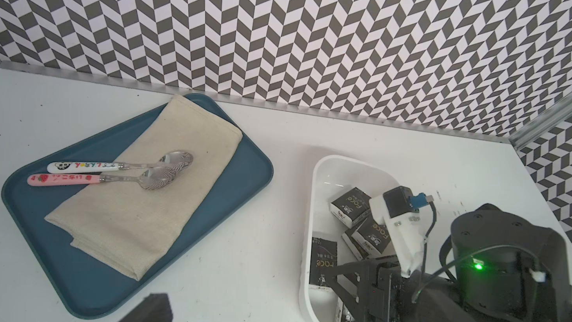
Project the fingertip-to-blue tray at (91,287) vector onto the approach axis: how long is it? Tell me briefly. Roughly 147 millimeters ahead of the tips.
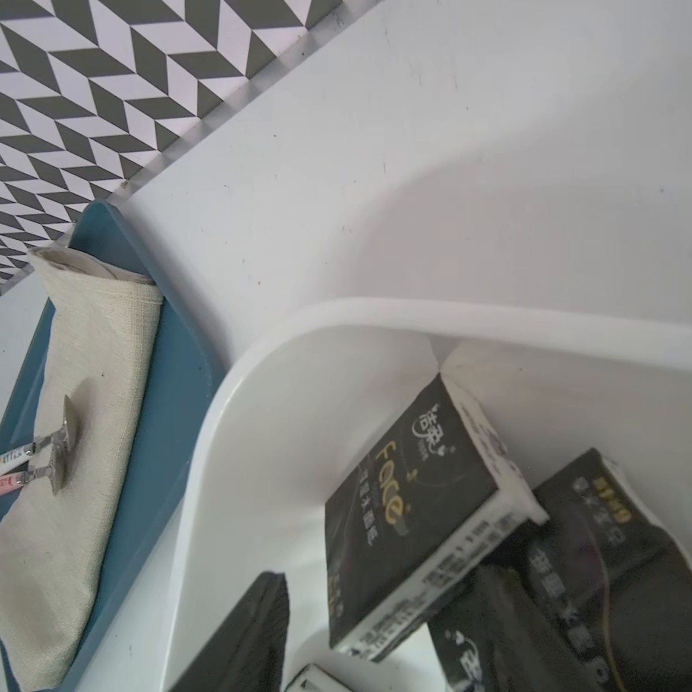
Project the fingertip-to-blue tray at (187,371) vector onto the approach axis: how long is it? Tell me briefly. Roughly 125 millimeters ahead of the tips.
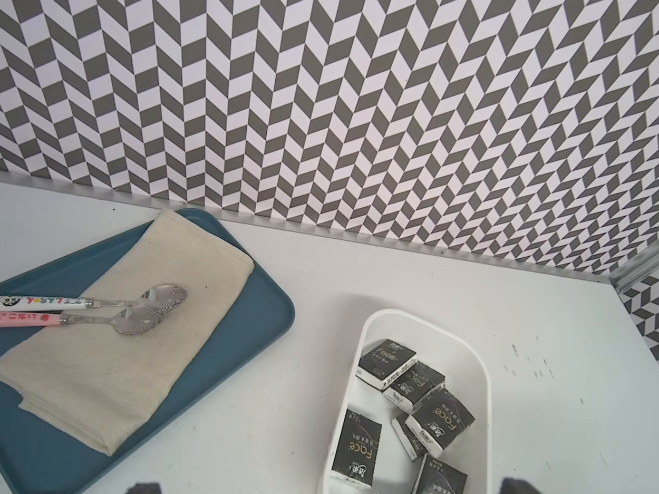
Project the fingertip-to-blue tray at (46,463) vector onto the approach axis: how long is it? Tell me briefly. Roughly 151 millimeters ahead of the tips.
